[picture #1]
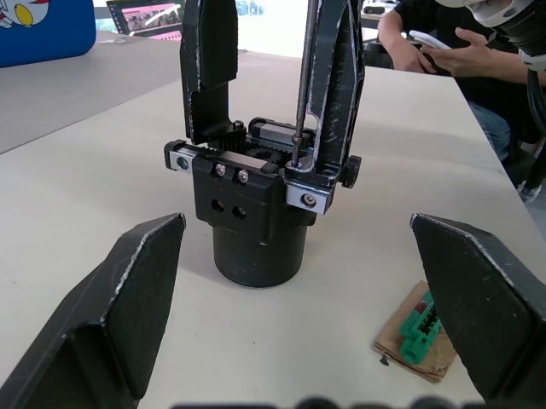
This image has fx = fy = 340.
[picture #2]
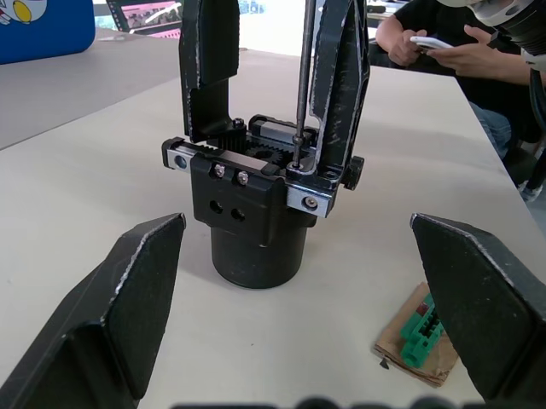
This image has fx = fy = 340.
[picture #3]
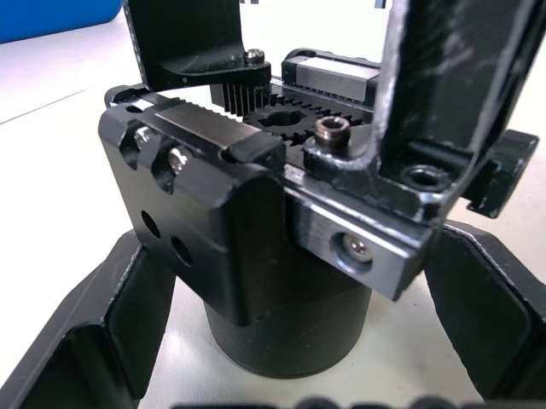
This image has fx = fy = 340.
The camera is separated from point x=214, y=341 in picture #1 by 137 millimeters.
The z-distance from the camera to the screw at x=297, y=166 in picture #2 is 129 millimeters.
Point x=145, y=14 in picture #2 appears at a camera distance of 893 millimeters.
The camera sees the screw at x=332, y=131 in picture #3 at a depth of 55 millimeters.
